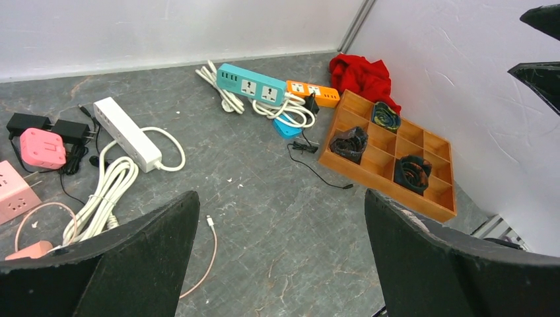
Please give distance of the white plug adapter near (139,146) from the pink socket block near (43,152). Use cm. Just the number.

13.8

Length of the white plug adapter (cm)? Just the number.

15.9

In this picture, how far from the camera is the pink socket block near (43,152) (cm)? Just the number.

45.2

